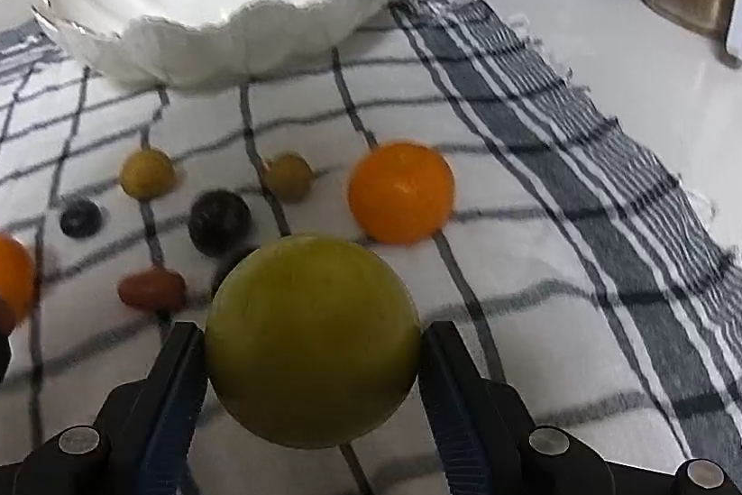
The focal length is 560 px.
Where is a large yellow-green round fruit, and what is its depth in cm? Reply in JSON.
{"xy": [312, 330], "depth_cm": 10.1}
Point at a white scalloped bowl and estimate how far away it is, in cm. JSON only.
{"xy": [196, 4], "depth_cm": 46.1}
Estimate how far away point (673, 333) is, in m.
0.176
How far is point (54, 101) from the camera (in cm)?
37.2
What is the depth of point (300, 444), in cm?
10.8
